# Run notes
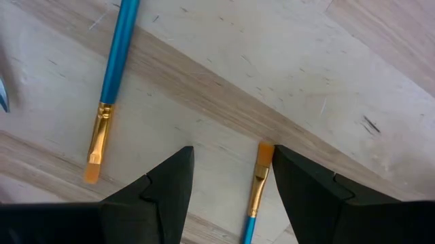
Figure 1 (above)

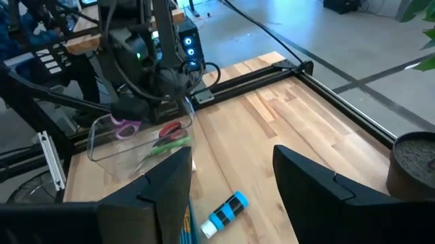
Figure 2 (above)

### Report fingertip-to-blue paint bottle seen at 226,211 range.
about 13.0 inches

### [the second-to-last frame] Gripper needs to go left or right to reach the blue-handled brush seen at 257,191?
right

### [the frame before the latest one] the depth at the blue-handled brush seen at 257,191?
about 4.4 inches

